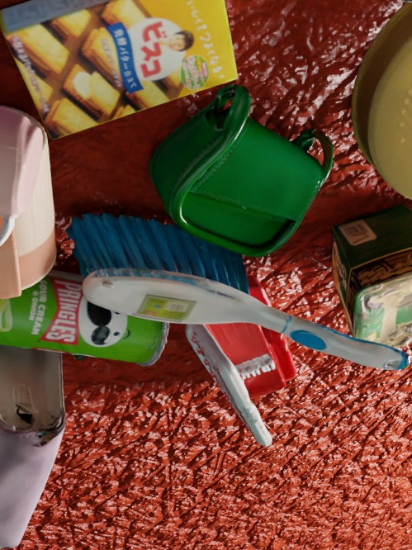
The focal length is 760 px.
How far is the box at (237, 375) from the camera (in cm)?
79.9
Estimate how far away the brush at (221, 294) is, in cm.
65.2
